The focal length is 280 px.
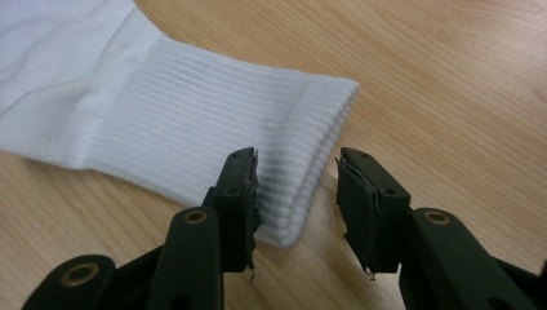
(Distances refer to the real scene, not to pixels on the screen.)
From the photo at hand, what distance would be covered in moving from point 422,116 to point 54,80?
0.170 m

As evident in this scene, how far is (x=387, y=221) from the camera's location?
0.234 feet

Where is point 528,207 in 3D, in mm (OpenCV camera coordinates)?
(102, 21, 111)

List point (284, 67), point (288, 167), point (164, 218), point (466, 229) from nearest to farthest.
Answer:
point (466, 229) → point (288, 167) → point (164, 218) → point (284, 67)

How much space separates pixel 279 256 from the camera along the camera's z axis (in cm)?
11.1

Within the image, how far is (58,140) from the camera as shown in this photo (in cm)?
12.9

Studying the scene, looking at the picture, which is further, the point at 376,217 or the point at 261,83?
the point at 261,83

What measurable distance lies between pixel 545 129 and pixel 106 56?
21.2 centimetres

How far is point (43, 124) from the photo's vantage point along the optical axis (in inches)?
4.89

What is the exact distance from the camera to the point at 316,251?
0.111m

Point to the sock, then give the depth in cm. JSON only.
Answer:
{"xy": [194, 122], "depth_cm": 13.2}

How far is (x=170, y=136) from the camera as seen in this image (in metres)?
0.130

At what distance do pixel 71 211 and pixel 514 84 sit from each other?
21.3 cm

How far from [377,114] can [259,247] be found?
8.1 centimetres

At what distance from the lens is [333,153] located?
0.364ft

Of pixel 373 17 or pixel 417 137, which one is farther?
pixel 373 17

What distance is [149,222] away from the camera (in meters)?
0.121

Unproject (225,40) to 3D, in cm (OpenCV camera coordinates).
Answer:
(-2.7, -6.3, 15.6)
